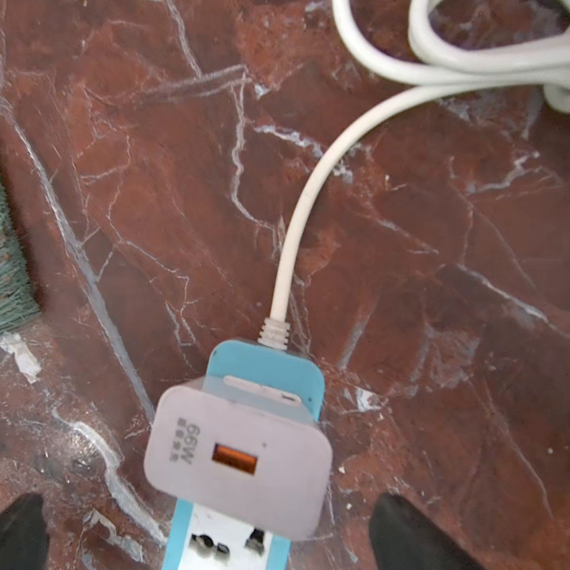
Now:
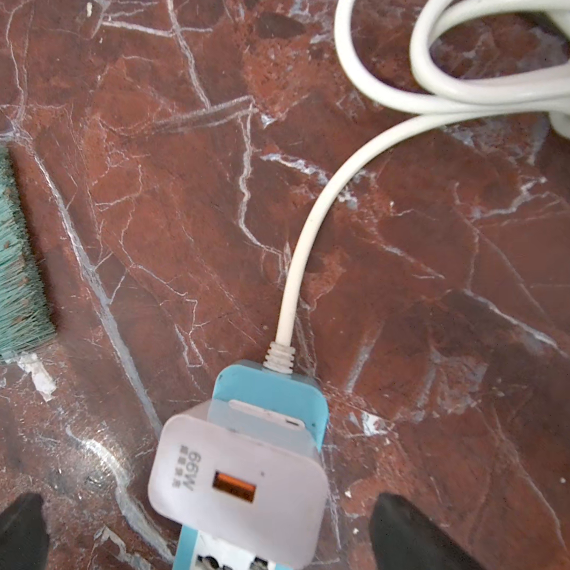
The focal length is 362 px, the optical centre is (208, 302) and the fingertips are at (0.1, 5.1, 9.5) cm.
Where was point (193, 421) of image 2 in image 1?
[191, 392]
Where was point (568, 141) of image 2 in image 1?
[561, 115]
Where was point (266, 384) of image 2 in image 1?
[261, 359]
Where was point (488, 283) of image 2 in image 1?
[481, 257]
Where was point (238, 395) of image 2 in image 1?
[232, 371]
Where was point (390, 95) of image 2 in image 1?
[387, 65]
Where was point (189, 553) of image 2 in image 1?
[183, 532]
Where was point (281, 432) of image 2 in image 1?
[279, 406]
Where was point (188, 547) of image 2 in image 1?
[182, 526]
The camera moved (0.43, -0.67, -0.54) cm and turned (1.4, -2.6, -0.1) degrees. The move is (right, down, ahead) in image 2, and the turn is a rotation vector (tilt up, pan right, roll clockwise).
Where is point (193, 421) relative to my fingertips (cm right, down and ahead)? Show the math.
Match in image 1: (191, 392)
Lens distortion: small, but non-square pixels can throw off triangulation
Depth: about 11.1 cm
Right of the camera: about -0.5 cm
Down from the camera: about 3.4 cm
From the fingertips = (right, down, depth) - fingertips = (-0.5, 3.4, 11.1) - (0.1, 5.1, 9.5) = (-0.6, -1.7, 1.6) cm
Would the fingertips close on that exact spot? no
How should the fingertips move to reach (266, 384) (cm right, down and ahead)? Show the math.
Match in image 1: (261, 359)
Lens distortion: small, but non-square pixels can throw off triangulation
Depth: about 15.5 cm
Right of the camera: about 2.5 cm
Down from the camera: about 3.3 cm
From the fingertips = (right, down, depth) - fingertips = (2.5, 3.3, 15.5) - (0.1, 5.1, 9.5) = (2.4, -1.8, 6.0) cm
Would the fingertips close on that exact spot? no
